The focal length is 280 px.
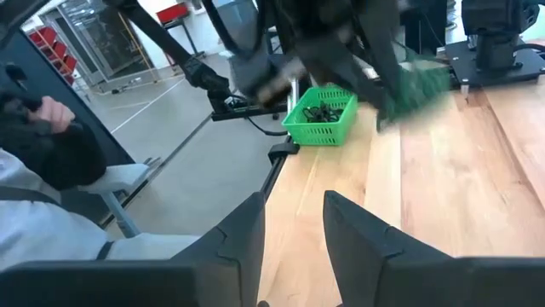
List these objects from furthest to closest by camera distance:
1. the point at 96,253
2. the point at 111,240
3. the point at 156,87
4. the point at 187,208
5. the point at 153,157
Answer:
the point at 156,87 > the point at 153,157 > the point at 187,208 > the point at 111,240 > the point at 96,253

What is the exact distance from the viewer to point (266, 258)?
0.355 meters

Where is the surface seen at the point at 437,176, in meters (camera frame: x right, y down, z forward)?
(0.228, 0.028, 0.373)

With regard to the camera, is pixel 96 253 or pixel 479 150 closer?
pixel 479 150

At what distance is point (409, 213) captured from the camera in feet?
1.117

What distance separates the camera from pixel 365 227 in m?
0.074

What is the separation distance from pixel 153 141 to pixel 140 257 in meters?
2.628

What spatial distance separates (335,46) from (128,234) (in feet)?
3.108

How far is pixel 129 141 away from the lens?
131.81 inches

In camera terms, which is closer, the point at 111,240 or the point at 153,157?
the point at 111,240

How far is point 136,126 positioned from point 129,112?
0.365m

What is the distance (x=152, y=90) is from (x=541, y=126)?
4.919m

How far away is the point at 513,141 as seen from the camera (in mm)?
380

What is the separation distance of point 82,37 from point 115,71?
672 mm

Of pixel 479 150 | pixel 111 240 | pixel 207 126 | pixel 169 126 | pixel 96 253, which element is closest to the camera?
pixel 479 150

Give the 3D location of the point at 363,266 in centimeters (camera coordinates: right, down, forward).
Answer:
(2.4, 2.9, 7.2)

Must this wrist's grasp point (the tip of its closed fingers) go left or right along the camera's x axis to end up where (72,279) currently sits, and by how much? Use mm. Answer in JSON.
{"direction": "left", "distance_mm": 36}

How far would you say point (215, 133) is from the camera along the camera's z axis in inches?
108.45

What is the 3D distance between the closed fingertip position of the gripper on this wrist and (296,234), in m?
0.277

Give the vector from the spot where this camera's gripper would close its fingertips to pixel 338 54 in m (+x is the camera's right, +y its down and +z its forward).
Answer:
(0.038, -0.090, 0.085)

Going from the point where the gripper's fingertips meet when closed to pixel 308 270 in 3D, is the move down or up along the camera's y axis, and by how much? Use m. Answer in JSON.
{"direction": "down", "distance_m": 0.116}

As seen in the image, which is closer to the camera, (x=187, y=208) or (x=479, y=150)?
(x=479, y=150)

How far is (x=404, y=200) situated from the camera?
14.11 inches

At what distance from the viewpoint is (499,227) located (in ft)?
0.957

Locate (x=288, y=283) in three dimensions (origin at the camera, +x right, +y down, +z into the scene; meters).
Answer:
(0.021, 0.148, 0.317)

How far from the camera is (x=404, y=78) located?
187 millimetres

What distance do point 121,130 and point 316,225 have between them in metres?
4.055
